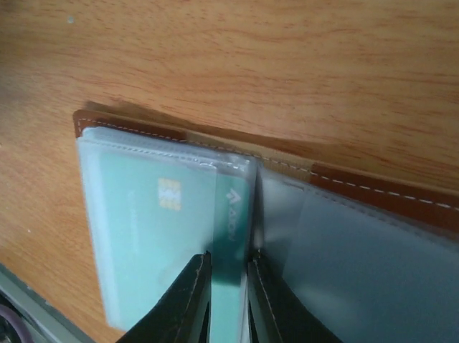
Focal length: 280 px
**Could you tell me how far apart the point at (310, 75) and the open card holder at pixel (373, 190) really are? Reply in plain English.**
~1.3 in

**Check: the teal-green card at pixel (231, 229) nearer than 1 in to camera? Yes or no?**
No.

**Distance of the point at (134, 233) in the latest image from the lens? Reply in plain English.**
Its depth is about 4.1 in.

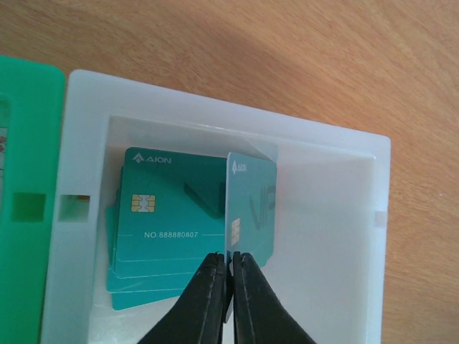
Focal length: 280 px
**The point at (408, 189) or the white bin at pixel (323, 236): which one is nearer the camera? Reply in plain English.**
The white bin at pixel (323, 236) is in front.

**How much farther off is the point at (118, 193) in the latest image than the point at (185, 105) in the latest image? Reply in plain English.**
Close to 2.1 in.

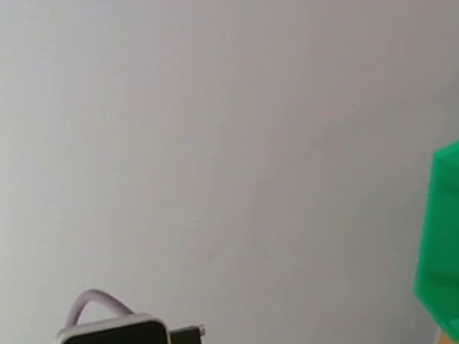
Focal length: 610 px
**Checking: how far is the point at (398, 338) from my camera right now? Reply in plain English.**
The camera is 27.8 in from the point at (398, 338).

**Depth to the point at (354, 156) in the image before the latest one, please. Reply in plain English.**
Depth: 4.4 in.

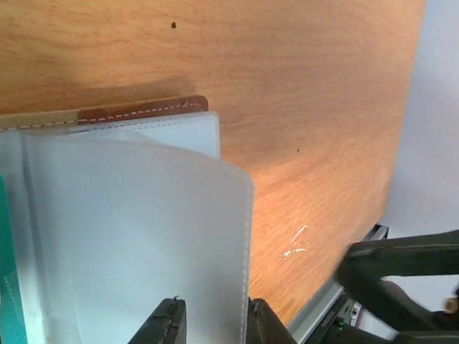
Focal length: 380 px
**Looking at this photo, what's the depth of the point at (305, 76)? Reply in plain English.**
Roughly 9.4 in.

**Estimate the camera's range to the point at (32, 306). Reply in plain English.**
Approximately 3.9 in.

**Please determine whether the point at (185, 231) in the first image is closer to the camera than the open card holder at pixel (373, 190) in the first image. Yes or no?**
No.

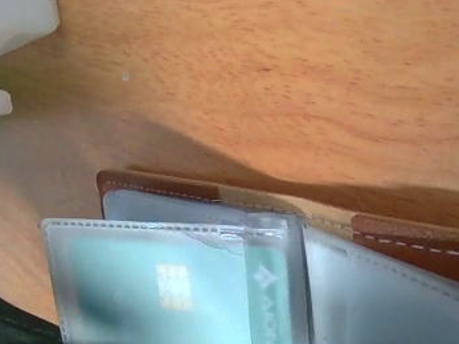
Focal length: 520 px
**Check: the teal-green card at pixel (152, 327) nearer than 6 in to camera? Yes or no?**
Yes.

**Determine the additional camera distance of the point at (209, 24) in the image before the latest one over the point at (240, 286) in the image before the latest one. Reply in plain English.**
Close to 2.5 in.

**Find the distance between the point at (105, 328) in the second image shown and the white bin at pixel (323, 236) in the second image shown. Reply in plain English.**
I'd say 4.6 in.

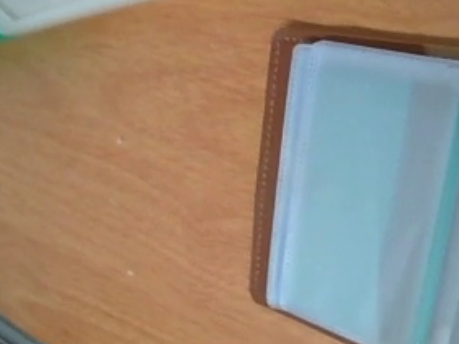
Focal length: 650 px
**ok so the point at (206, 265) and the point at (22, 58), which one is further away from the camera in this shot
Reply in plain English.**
It's the point at (22, 58).

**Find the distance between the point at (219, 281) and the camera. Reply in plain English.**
Estimated at 10.3 in.

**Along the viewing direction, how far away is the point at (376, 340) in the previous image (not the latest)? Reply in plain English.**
I'd say 3.4 in.

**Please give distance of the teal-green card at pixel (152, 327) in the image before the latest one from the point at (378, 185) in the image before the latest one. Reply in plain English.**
Best guess: 2.3 in.

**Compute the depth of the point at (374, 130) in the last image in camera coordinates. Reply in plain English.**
About 7.7 in.

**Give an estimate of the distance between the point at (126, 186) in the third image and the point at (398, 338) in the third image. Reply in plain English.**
Around 14.3 in.

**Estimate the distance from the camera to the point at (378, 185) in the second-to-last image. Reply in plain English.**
3.5 in or so.

